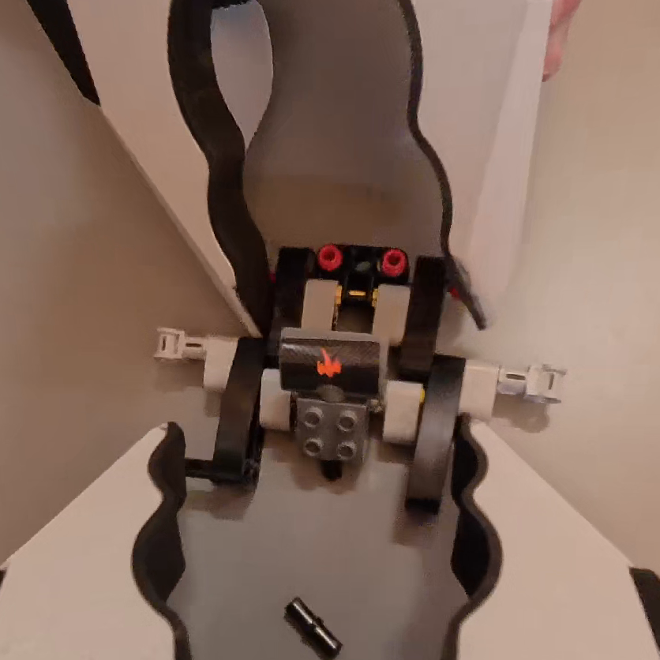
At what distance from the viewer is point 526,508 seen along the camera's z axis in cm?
9.9

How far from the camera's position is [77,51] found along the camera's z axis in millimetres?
141

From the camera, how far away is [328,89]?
8.39 inches

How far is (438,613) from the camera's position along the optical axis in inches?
5.51

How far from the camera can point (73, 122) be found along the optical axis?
223 mm
